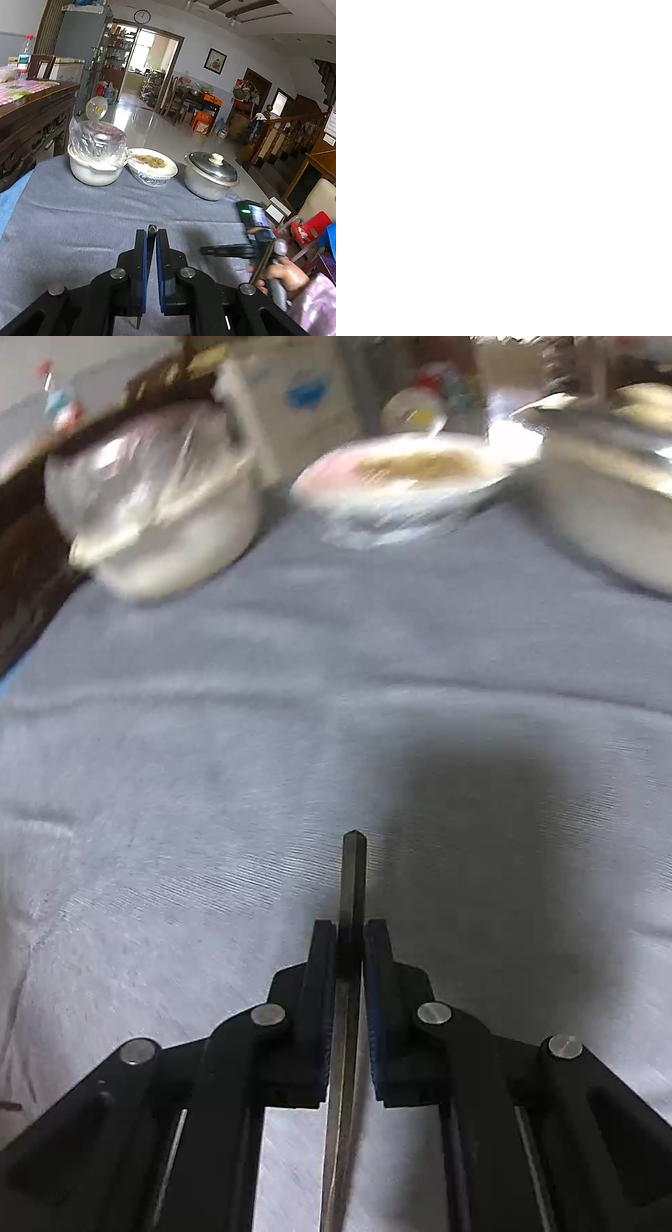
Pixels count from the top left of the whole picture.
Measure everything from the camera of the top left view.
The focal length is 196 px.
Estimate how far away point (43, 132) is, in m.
0.624
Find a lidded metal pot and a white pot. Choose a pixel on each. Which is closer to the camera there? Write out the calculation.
Lidded metal pot: at (209, 180), depth ≈ 60.9 cm
White pot: at (94, 170), depth ≈ 50.1 cm
Depths: 50.1 < 60.9
Closer to the camera: white pot
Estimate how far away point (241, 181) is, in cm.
258.7
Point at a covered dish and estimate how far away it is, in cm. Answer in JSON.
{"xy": [153, 167], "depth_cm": 71.7}
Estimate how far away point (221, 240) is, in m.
0.514
